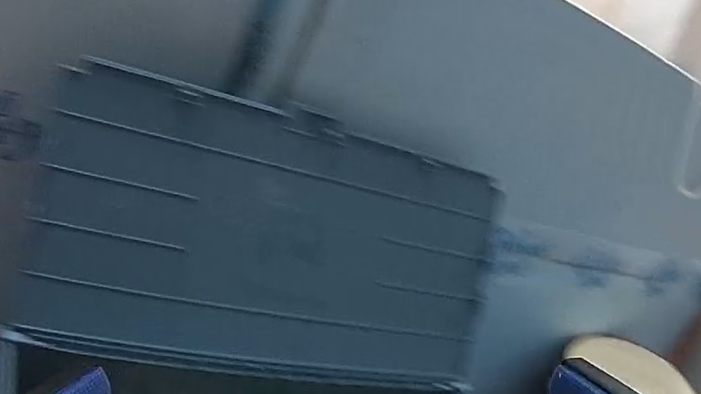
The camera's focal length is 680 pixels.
[request] Pushing the lid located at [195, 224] from its left side in the image, would it travel toward the middle or the edge of the photo?
[reply] The middle.
[request] Which half of the photo could be discarded by mistake without losing the lid, left or right?
[reply] Right.
